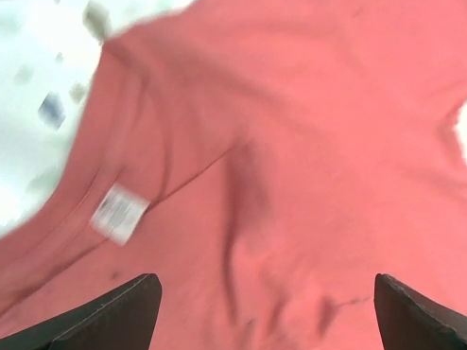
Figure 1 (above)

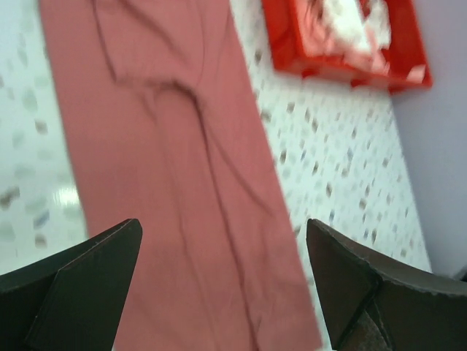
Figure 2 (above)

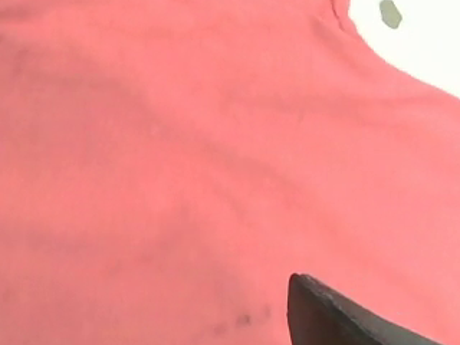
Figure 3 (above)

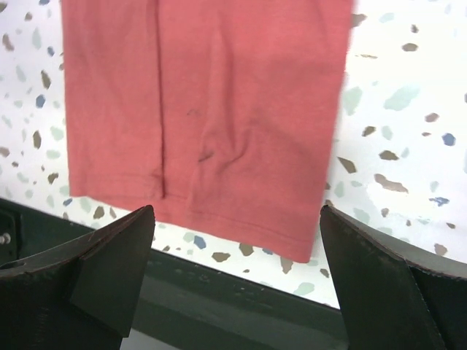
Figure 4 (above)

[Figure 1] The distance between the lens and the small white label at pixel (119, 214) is 24cm.
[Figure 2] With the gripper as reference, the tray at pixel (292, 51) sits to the right.
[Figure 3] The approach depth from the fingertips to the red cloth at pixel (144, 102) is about 16cm.
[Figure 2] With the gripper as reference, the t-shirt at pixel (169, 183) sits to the left.
